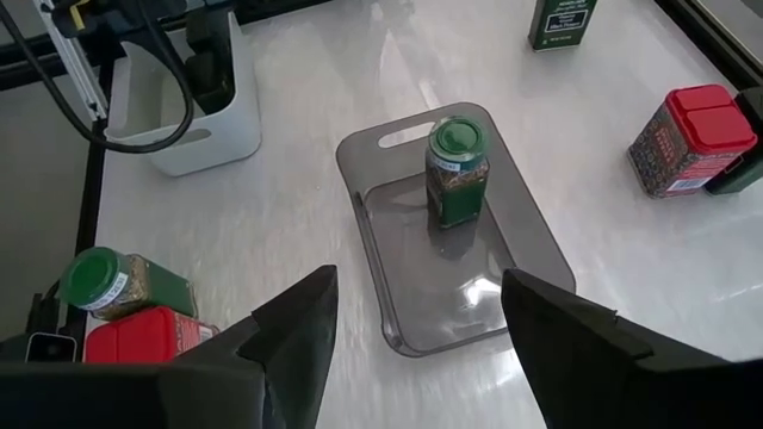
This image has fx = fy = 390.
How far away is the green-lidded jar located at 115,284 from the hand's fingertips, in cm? 26.8 centimeters
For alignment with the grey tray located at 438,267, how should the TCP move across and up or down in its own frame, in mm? 42 millimeters right; 117 millimeters down
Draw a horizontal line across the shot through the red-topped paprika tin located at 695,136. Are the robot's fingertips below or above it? below
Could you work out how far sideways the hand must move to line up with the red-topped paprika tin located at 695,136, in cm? 23.9 centimeters right
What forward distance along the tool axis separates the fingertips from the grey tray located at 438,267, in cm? 23.0 centimeters
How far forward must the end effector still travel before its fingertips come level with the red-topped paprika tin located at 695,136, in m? 0.214 meters
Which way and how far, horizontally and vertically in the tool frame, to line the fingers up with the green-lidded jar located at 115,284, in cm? 20.5 centimeters left; 8.8 centimeters down
